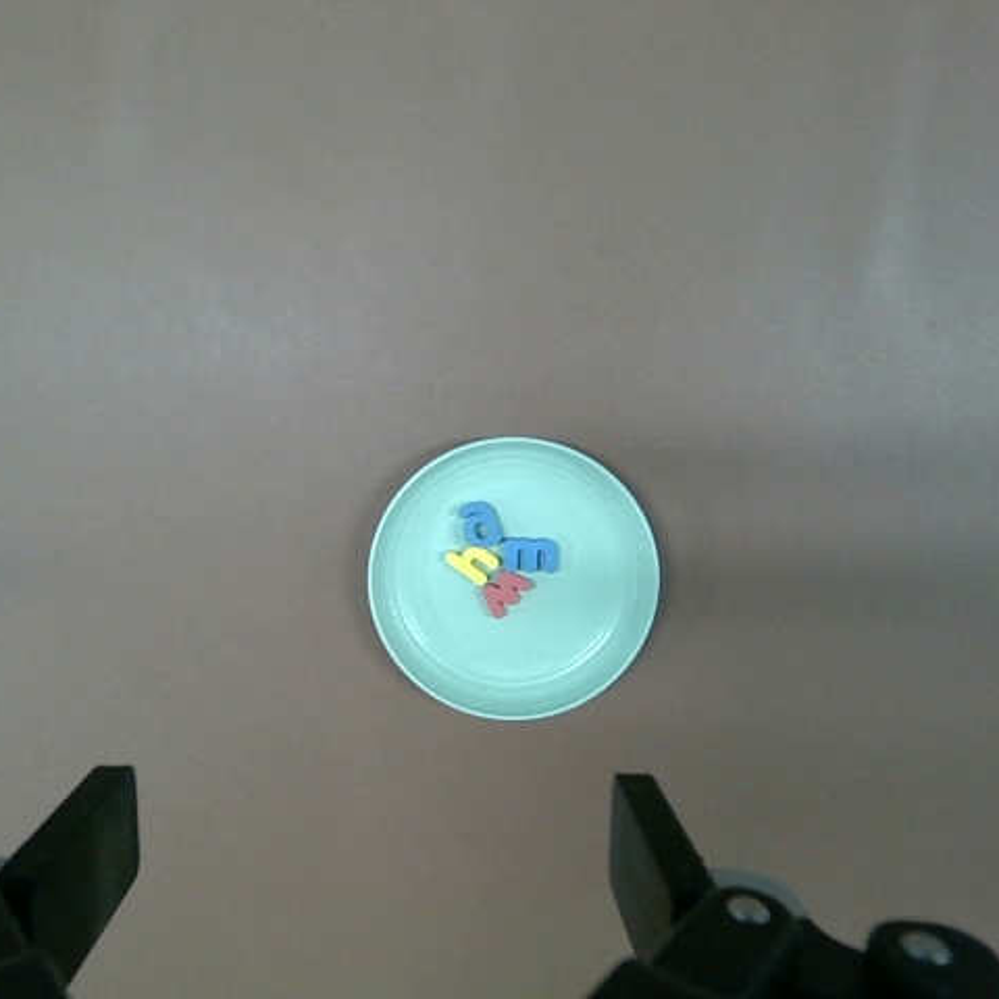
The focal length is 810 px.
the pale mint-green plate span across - 20.0 cm.
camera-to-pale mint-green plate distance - 58.6 cm.
